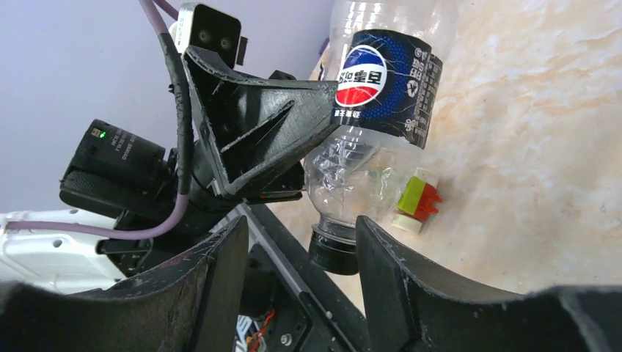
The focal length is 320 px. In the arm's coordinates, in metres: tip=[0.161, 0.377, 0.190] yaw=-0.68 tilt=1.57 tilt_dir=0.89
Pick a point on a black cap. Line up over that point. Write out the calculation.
Black cap: at (331, 253)
Spot straight below the gripper: (327, 233)
Gap right in the picture ~ -0.003 m
Gap up in the picture ~ -0.008 m
Picture right, in the arm's axes = (cos(yaw), sin(yaw)) = (cos(-0.68), sin(-0.68)) = (0.778, -0.629)
Picture up, in the arm's axes = (-sin(yaw), cos(yaw)) = (0.629, 0.778)
Move = gap right * picture right + gap up * picture up = -0.003 * (0.778, -0.629) + (-0.008) * (0.629, 0.778) = (-0.007, -0.004) m
Target = tip + move = (0.161, 0.377) + (-0.007, -0.004) = (0.154, 0.373) m
Distance to move = sqrt((-0.007)**2 + (-0.004)**2) = 0.008 m
Lined up already (within 0.02 m)? 0.008 < 0.02, so yes
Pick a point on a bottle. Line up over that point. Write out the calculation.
Bottle: at (392, 34)
Spot straight below the gripper: (327, 233)
Gap right in the picture ~ 0.075 m
Gap up in the picture ~ 0.048 m
Picture right, in the arm's axes = (cos(yaw), sin(yaw)) = (cos(-0.68), sin(-0.68)) = (0.778, -0.629)
Picture up, in the arm's axes = (-sin(yaw), cos(yaw)) = (0.629, 0.778)
Move = gap right * picture right + gap up * picture up = 0.075 * (0.778, -0.629) + 0.048 * (0.629, 0.778) = (0.089, -0.010) m
Target = tip + move = (0.161, 0.377) + (0.089, -0.010) = (0.250, 0.367) m
Distance to move = sqrt(0.089**2 + (-0.010)**2) = 0.090 m
Lined up already (within 0.02 m)? 0.090 >= 0.02, so no
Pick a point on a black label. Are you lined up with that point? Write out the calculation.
Black label: at (378, 99)
Spot straight below the gripper: (327, 233)
Gap right in the picture ~ 0.058 m
Gap up in the picture ~ 0.027 m
Picture right, in the arm's axes = (cos(yaw), sin(yaw)) = (cos(-0.68), sin(-0.68)) = (0.778, -0.629)
Picture up, in the arm's axes = (-sin(yaw), cos(yaw)) = (0.629, 0.778)
Move = gap right * picture right + gap up * picture up = 0.058 * (0.778, -0.629) + 0.027 * (0.629, 0.778) = (0.062, -0.015) m
Target = tip + move = (0.161, 0.377) + (0.062, -0.015) = (0.223, 0.362) m
Distance to move = sqrt(0.062**2 + (-0.015)**2) = 0.064 m
Lined up (within 0.02 m)? 0.064 >= 0.02, so no
